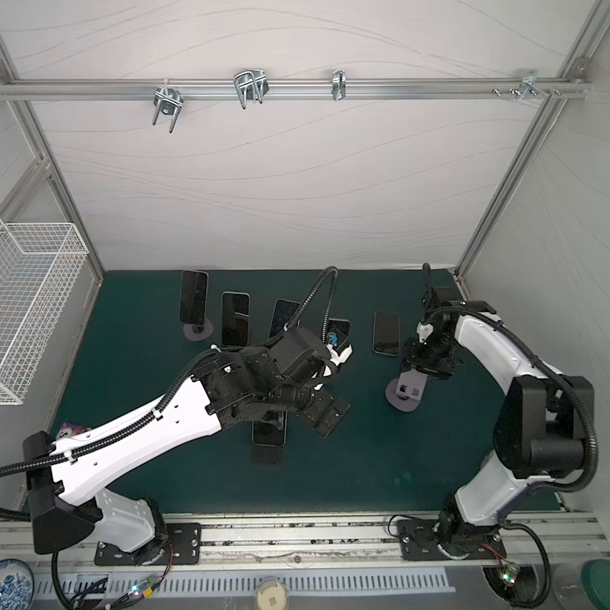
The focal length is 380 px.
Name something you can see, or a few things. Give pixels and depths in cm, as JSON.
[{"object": "black phone", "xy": [387, 326], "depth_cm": 110.3}, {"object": "green lid clear jar", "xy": [598, 590], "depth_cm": 61.9}, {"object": "black phone on grey stand", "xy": [288, 309], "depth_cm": 97.4}, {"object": "aluminium top crossbar", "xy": [6, 87], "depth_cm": 77.9}, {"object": "metal bracket", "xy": [530, 84], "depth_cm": 78.4}, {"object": "small round beige container", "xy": [271, 595], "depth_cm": 61.1}]
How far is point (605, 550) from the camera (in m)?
0.75
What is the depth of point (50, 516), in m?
0.38
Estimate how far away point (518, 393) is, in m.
0.49
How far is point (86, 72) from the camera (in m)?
0.82
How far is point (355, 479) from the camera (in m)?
0.83
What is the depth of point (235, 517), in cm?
80.1
